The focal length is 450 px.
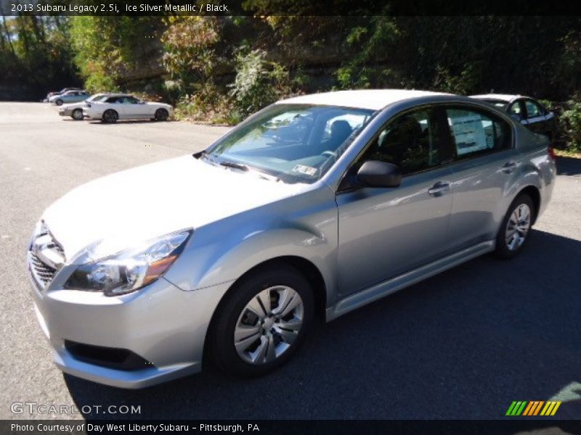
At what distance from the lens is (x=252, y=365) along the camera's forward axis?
272cm

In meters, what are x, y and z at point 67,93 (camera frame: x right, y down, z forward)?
(-17.21, -9.63, 35.00)

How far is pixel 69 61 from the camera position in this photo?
5359 cm

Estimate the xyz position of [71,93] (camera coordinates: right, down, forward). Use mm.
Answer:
(-16971, -9653, 35094)

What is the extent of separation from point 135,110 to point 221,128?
643cm

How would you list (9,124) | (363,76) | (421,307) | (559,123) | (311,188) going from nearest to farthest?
(311,188) → (421,307) → (559,123) → (363,76) → (9,124)

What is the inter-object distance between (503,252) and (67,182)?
24.2 ft

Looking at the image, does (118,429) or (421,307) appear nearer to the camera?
(118,429)

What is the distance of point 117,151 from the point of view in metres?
12.2

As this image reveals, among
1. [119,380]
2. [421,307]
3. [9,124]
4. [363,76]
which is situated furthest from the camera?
[9,124]

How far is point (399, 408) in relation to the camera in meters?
2.55

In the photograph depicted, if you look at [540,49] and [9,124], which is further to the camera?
[9,124]

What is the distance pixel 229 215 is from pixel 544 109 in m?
10.6

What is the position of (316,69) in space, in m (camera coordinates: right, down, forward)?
(1.16, -6.66, 20.31)

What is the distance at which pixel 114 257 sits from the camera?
2.36m

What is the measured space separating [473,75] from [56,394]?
45.3 ft

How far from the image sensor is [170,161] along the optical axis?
3957mm

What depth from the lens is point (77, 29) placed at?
109ft

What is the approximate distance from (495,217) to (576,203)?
3485 millimetres

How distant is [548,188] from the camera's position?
4.69 meters

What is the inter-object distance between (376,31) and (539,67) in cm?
569

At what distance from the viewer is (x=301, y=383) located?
276 centimetres
